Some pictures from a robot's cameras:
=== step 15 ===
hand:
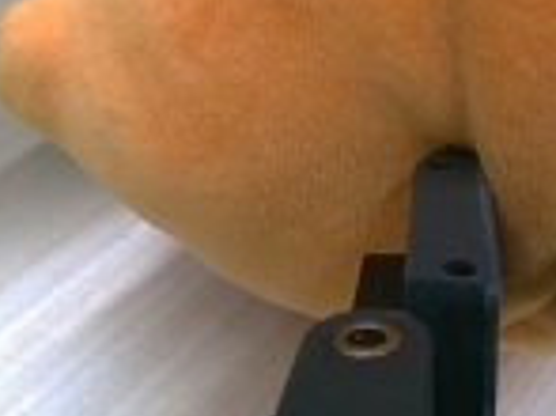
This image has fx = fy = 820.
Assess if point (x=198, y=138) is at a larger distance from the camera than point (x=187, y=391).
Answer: no
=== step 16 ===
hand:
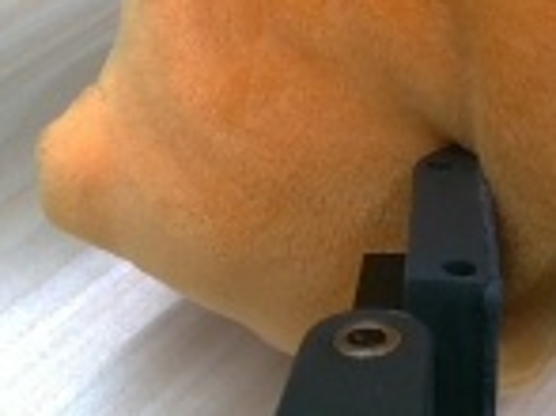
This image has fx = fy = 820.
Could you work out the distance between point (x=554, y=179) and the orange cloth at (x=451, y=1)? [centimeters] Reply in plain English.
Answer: The straight-line distance between point (x=554, y=179) and the orange cloth at (x=451, y=1) is 2.3 cm.
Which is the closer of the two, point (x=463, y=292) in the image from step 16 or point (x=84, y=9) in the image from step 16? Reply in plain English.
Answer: For point (x=463, y=292) in the image from step 16 versus point (x=84, y=9) in the image from step 16, closer to the camera is point (x=463, y=292) in the image from step 16.
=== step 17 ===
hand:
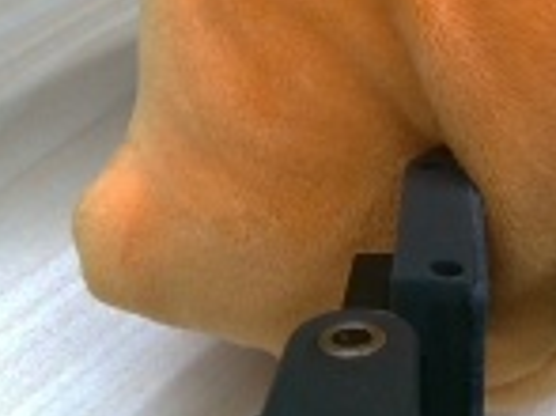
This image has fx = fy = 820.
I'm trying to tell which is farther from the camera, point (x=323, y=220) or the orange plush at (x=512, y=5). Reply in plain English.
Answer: Of point (x=323, y=220) and the orange plush at (x=512, y=5), the more distant from the viewpoint is point (x=323, y=220).
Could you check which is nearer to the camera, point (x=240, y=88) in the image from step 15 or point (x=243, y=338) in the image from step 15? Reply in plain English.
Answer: From the camera's viewpoint, the closer of point (x=240, y=88) in the image from step 15 and point (x=243, y=338) in the image from step 15 is point (x=240, y=88) in the image from step 15.
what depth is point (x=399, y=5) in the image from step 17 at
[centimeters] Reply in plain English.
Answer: Along the camera's viewing axis, point (x=399, y=5) in the image from step 17 is 8.7 cm out.
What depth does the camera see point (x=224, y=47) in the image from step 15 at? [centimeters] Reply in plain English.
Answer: Point (x=224, y=47) in the image from step 15 is at a depth of 10.2 cm.
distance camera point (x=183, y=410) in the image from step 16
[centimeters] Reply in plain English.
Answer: Point (x=183, y=410) in the image from step 16 has a depth from the camera of 15.8 cm.
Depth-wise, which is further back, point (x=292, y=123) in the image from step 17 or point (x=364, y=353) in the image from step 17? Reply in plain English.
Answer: Out of point (x=292, y=123) in the image from step 17 and point (x=364, y=353) in the image from step 17, the one further from the camera is point (x=292, y=123) in the image from step 17.
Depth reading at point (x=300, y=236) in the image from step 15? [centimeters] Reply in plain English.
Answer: The z-distance from the camera to point (x=300, y=236) in the image from step 15 is 11.7 cm.
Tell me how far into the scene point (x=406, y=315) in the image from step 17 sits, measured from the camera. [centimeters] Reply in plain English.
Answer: In camera coordinates, point (x=406, y=315) in the image from step 17 has a depth of 7.7 cm.
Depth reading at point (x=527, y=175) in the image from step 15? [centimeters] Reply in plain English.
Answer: The estimated depth of point (x=527, y=175) in the image from step 15 from the camera is 9.2 cm.
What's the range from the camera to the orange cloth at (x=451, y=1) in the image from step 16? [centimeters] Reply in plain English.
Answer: In camera coordinates, the orange cloth at (x=451, y=1) in the image from step 16 has a depth of 9.1 cm.
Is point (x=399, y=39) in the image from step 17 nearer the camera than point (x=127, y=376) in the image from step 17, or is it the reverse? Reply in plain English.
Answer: Measured from the camera, the closer of point (x=399, y=39) in the image from step 17 and point (x=127, y=376) in the image from step 17 is point (x=399, y=39) in the image from step 17.
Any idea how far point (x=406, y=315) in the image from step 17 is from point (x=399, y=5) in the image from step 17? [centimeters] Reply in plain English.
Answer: The Euclidean distance from point (x=406, y=315) in the image from step 17 to point (x=399, y=5) in the image from step 17 measures 3.3 cm.
